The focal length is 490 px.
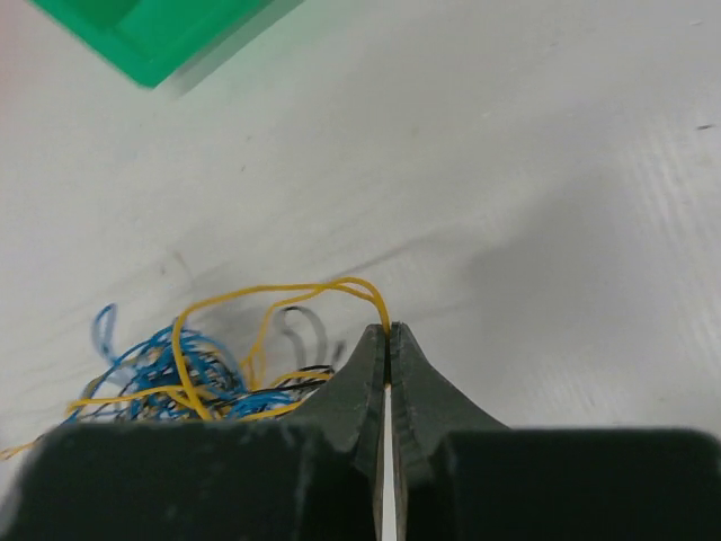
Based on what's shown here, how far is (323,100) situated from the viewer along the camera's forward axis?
0.24 metres

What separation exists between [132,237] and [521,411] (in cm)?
25.0

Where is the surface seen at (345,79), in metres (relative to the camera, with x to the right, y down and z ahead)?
(-0.007, -0.093, 0.237)

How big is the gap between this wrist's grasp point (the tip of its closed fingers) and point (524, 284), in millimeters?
94

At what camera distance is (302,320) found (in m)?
0.27

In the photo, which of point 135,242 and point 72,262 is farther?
point 72,262

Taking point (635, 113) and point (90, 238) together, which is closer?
point (635, 113)

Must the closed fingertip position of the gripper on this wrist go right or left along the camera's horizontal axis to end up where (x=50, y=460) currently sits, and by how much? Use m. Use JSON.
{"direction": "left", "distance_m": 0.029}

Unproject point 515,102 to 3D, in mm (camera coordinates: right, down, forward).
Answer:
(67, -73, 206)

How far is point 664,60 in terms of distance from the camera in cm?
18.1

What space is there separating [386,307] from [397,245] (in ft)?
0.10

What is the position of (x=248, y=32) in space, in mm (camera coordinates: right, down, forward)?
(-57, -123, 256)

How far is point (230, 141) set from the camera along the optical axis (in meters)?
0.27

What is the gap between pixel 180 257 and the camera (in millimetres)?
298

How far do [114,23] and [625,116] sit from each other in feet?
0.75

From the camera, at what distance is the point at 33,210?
34.7 centimetres

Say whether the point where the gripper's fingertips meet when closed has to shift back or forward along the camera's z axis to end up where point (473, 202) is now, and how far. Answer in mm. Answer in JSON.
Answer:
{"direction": "forward", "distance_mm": 71}

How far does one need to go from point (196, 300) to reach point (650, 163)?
9.78 inches

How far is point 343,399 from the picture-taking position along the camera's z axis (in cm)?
8.8

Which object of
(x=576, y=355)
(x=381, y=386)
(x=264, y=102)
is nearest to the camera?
(x=381, y=386)

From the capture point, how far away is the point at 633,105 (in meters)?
0.19

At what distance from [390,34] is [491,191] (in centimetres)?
8.7

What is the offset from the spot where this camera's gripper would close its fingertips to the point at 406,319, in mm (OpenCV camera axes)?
(14, 5, 94)

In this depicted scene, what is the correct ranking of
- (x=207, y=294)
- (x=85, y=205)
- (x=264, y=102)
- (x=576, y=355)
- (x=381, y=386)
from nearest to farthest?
(x=381, y=386)
(x=576, y=355)
(x=264, y=102)
(x=207, y=294)
(x=85, y=205)

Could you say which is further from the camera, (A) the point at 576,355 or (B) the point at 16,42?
(B) the point at 16,42

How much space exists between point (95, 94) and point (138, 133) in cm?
4.1

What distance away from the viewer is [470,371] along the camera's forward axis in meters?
0.23
